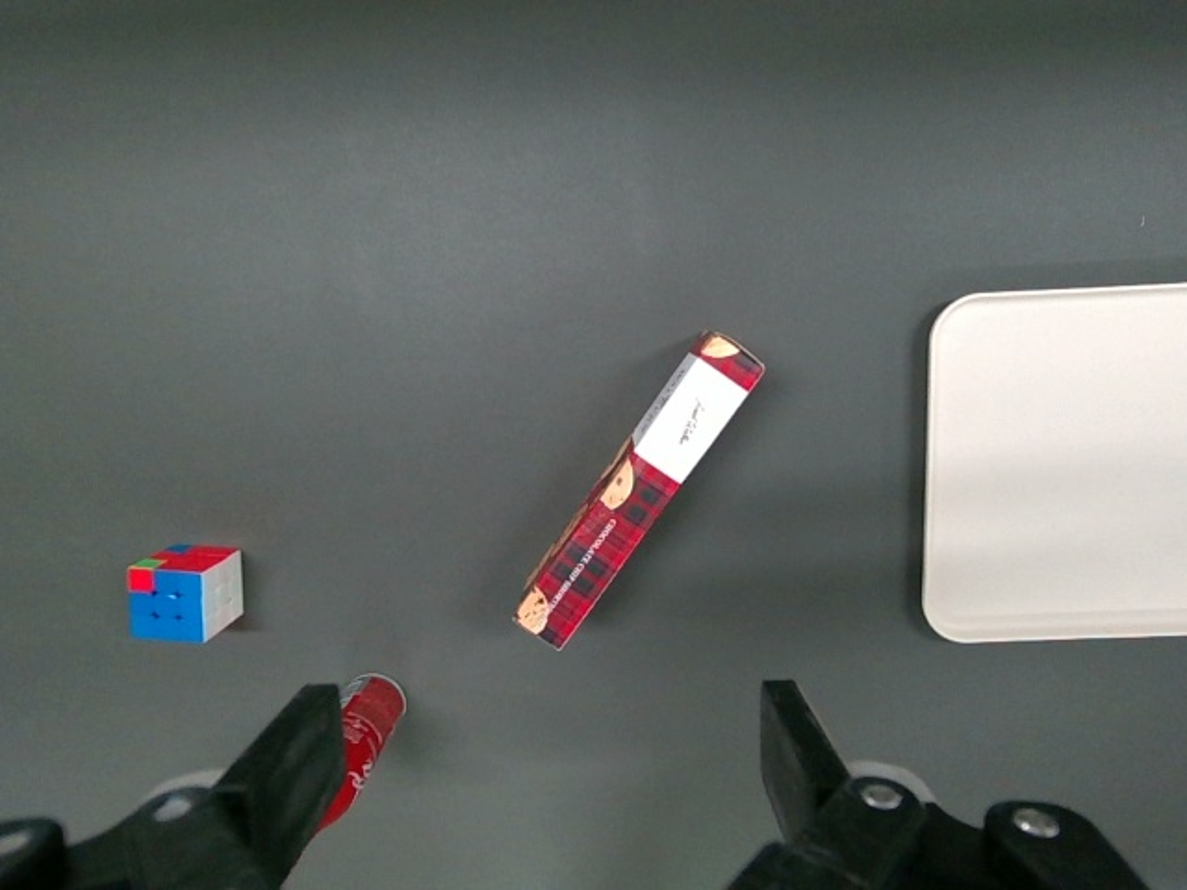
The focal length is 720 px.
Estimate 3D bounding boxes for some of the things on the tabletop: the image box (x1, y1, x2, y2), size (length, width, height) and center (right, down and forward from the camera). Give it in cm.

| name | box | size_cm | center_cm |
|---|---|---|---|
| rubik's cube | [128, 545, 243, 643] | [6.6, 6.2, 5.1] | [-30.7, 11.0, 54.9] |

